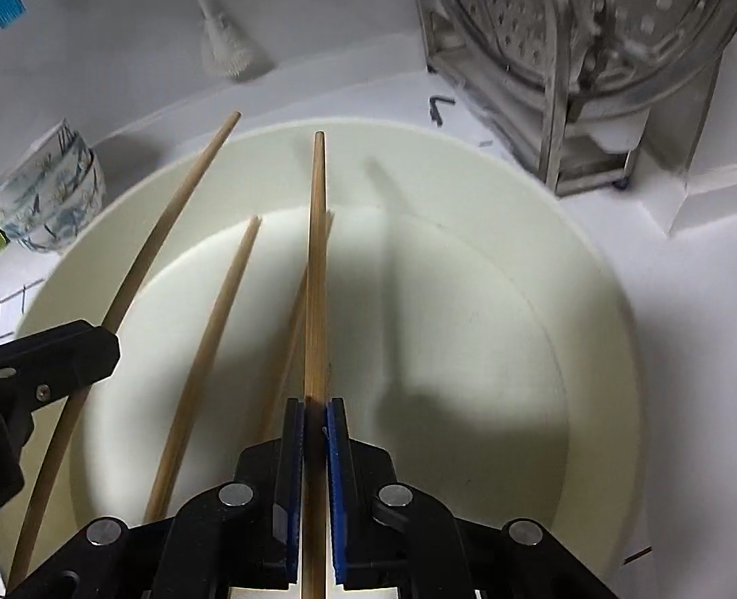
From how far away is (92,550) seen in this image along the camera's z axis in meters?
0.051

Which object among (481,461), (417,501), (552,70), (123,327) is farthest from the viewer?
(123,327)

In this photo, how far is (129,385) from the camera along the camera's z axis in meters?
0.205

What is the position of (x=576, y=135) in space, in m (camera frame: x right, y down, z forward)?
(0.126, -0.097, 0.213)

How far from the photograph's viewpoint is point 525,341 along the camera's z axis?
185 millimetres

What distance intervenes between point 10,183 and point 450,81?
1.297ft

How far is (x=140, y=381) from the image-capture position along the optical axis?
8.09 inches

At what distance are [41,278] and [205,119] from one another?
0.227 m

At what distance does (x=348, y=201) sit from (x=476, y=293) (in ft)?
0.308

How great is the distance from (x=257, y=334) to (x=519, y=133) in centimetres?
22.7

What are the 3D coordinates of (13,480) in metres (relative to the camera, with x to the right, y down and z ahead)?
(-0.075, 0.039, 0.059)

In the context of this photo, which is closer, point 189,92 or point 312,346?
point 312,346

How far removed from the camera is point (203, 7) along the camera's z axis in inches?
11.10

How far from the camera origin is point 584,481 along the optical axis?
13.0cm

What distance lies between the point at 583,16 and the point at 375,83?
0.262 meters

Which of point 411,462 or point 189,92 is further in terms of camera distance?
point 189,92

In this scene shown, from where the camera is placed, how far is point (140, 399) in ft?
0.654

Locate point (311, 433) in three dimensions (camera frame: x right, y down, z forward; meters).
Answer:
(-0.015, 0.037, 0.111)

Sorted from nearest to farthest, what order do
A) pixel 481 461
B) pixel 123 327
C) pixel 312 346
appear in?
pixel 312 346
pixel 481 461
pixel 123 327

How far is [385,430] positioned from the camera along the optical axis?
6.80 inches

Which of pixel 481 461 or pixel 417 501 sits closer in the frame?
pixel 417 501

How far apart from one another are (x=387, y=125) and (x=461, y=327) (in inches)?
4.17

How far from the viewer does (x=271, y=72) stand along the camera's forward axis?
0.358m
